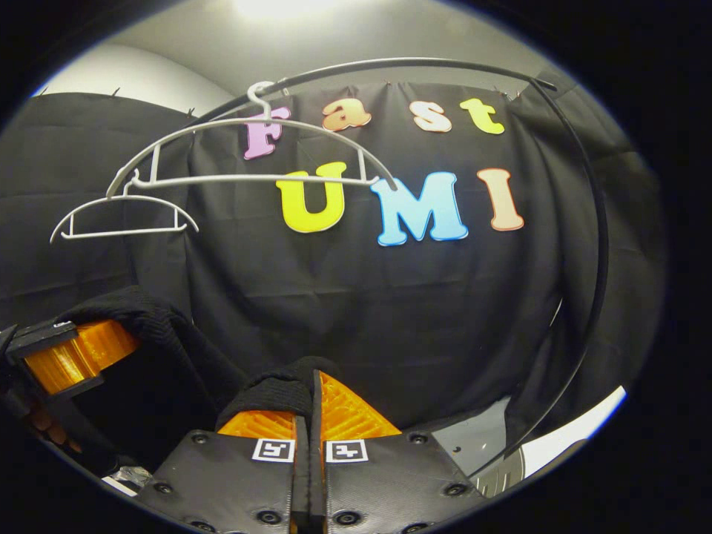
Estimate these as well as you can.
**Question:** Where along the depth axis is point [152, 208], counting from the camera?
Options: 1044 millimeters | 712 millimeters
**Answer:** 712 millimeters

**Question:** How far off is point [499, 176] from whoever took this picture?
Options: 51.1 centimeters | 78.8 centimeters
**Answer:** 78.8 centimeters

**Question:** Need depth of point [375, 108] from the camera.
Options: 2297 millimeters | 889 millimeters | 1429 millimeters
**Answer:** 889 millimeters

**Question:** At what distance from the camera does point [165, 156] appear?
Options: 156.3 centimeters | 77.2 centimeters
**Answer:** 77.2 centimeters

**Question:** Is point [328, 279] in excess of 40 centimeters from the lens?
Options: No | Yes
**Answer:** Yes

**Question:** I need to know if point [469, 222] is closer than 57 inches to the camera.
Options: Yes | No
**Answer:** Yes

